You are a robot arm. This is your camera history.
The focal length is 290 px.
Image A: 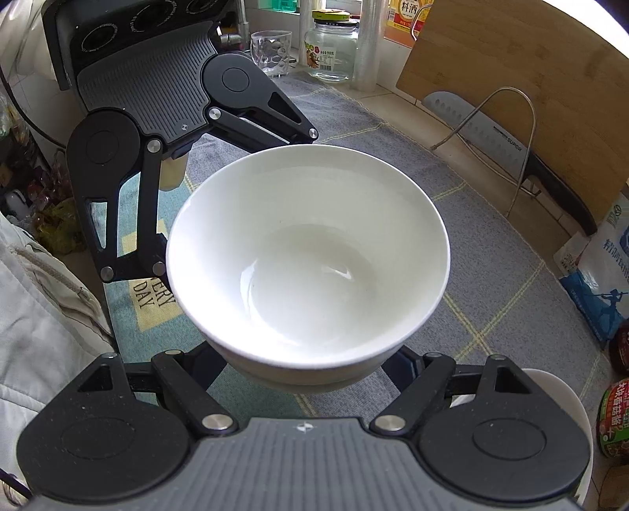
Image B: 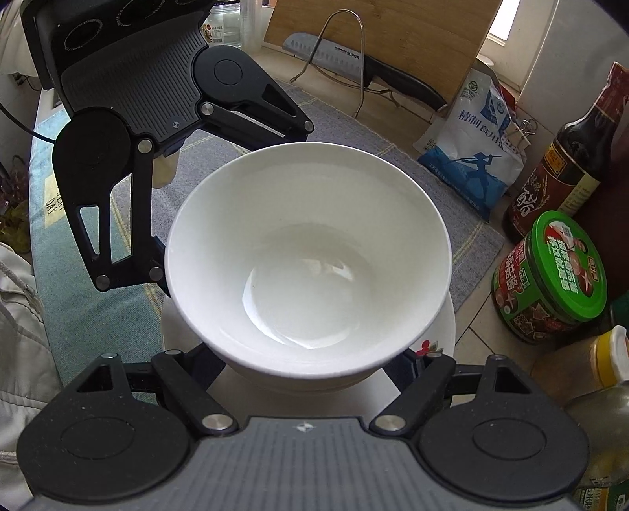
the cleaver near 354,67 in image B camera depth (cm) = 33.3
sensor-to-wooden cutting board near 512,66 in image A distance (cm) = 23.1
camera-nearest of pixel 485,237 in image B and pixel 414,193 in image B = pixel 414,193 in image B
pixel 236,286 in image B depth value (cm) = 13.2
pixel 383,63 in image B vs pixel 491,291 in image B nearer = pixel 491,291 in image B
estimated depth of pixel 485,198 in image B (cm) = 26.5
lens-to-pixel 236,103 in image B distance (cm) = 14.1
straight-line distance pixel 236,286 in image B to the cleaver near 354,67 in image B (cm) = 36.5
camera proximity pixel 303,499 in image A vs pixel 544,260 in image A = pixel 303,499 in image A
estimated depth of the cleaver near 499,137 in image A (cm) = 28.1
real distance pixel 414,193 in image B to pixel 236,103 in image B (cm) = 10.6
